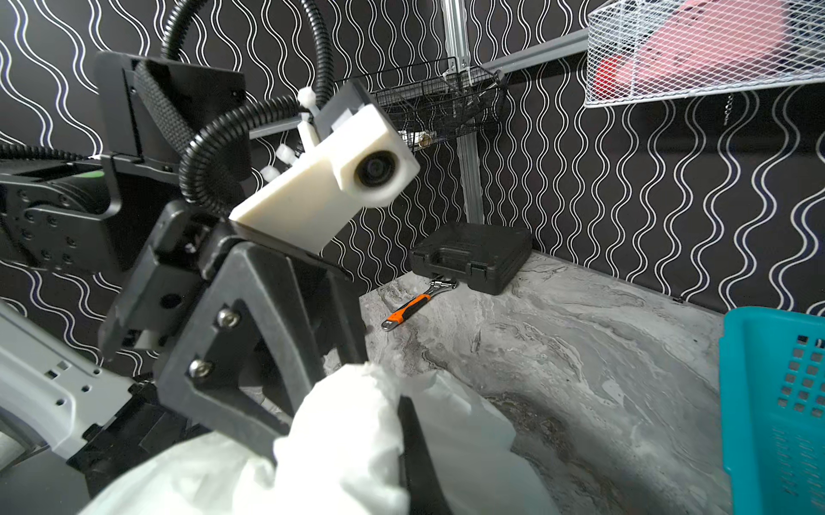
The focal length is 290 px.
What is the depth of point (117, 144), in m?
0.147
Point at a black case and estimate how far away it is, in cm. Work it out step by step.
Pixel: (479, 254)
Edges: (412, 252), (523, 263)
Size in the image = √((523 − 412)² + (263 − 252)²) = 112 px
True size ≈ 25.7 cm
Depth = focal length × true size / size in the image = 290 × 25.7 / 112 = 66.5 cm
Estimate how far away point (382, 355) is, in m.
0.515
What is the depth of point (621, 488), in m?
0.286
